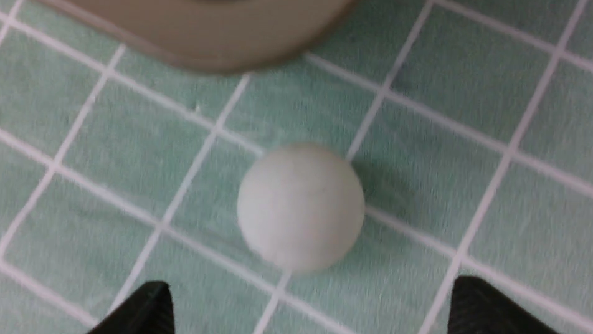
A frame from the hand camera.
<question>what is distance of point column 381, row 33 to the camera</question>
<answer>210 millimetres.</answer>
<question>what is distance of point column 7, row 245 to the camera</question>
<answer>203 millimetres.</answer>
<question>what is distance of point column 344, row 47 to the camera</question>
<answer>210 millimetres.</answer>
<question>what is distance of point column 410, row 80 to the camera</question>
<answer>206 millimetres.</answer>
<question>what is distance of point column 90, row 103 to the camera</question>
<answer>212 millimetres.</answer>
